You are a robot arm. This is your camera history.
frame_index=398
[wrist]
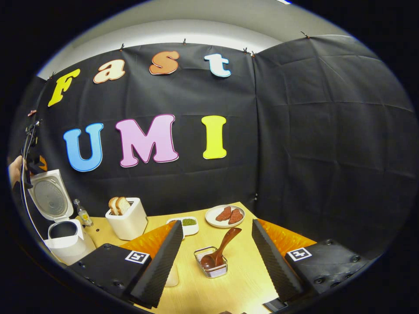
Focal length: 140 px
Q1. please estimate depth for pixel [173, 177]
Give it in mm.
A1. 807 mm

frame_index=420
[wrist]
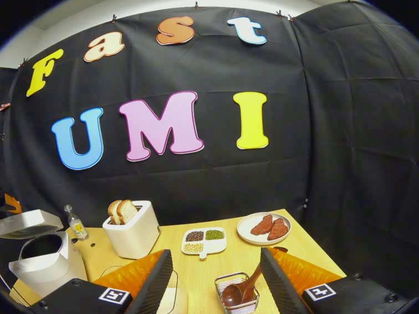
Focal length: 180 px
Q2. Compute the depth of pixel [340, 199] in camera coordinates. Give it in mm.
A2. 696 mm

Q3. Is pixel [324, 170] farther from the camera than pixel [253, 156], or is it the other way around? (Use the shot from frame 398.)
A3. Pixel [253, 156]

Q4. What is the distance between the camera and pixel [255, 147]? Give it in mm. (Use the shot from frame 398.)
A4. 1009 mm

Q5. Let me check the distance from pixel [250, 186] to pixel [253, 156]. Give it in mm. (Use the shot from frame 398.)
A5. 260 mm

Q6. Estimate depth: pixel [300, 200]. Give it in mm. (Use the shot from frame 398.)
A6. 730 mm

